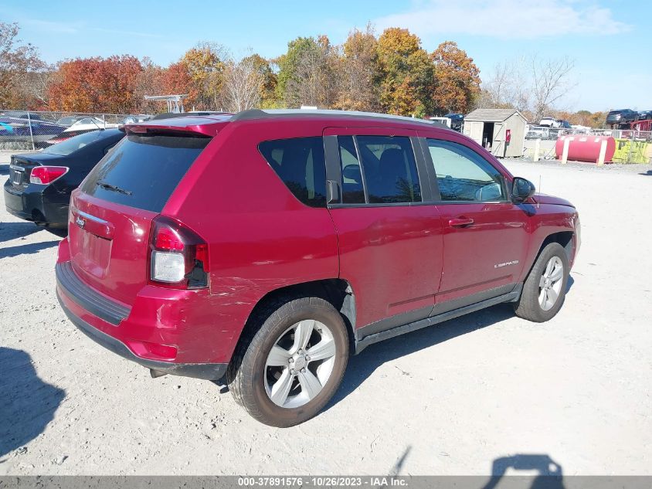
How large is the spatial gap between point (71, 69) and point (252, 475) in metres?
43.0

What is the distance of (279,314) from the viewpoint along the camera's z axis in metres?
3.01

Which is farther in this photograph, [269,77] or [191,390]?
[269,77]

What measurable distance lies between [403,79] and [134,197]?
47756 millimetres

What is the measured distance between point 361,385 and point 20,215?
577cm

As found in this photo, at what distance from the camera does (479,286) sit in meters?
4.33

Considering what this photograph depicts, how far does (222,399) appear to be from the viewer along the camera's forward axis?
353cm

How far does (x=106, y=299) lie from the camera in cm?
303

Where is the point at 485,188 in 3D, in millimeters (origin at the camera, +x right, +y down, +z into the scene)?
(1399, -495, 4421)

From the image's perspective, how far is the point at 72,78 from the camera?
126ft

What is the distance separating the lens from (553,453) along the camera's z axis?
309cm

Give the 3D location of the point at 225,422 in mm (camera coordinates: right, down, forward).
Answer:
(-646, 1152, 3254)

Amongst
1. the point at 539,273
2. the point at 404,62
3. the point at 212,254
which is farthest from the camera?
the point at 404,62

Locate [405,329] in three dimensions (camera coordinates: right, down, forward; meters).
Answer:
(0.60, 0.65, 3.84)

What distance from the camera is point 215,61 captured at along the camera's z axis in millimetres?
47102

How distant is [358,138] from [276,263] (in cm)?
118

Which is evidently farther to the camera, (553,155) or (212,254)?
(553,155)

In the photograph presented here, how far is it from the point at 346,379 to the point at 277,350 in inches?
38.1

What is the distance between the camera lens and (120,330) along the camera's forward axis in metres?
2.83

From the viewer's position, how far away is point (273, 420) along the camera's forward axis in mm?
3145

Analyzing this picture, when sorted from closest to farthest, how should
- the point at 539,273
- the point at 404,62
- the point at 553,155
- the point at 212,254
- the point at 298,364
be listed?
the point at 212,254 < the point at 298,364 < the point at 539,273 < the point at 553,155 < the point at 404,62

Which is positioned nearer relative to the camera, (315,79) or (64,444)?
(64,444)

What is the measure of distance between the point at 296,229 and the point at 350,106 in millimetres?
40458
